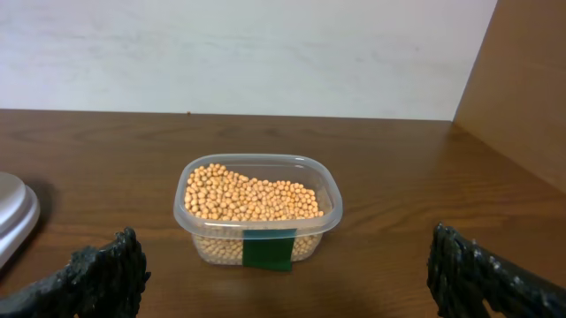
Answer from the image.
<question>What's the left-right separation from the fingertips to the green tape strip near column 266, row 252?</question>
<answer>left: 1.4 cm</answer>
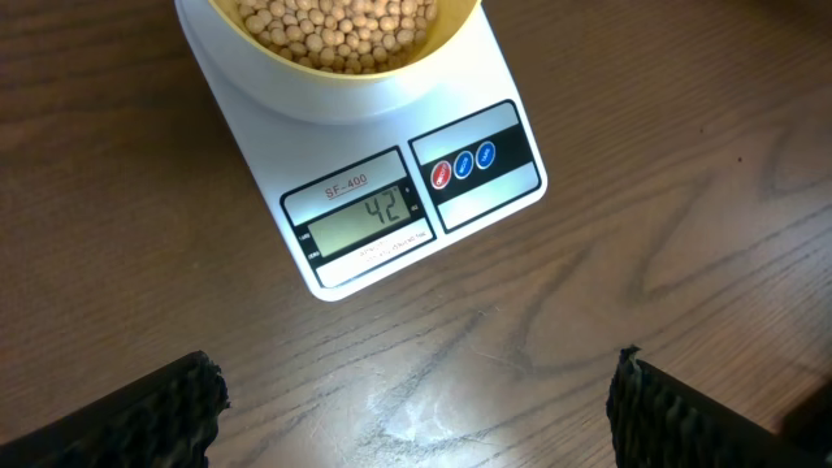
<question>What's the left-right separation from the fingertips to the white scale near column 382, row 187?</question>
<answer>left: 1.9 cm</answer>
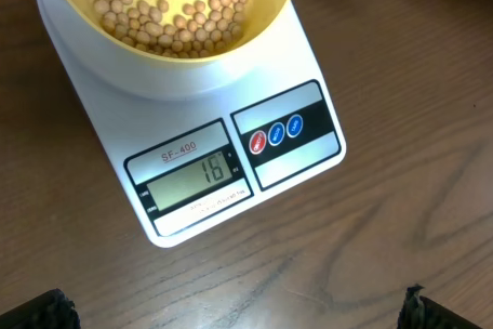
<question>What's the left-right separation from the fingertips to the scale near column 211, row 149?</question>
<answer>left: 1.7 cm</answer>
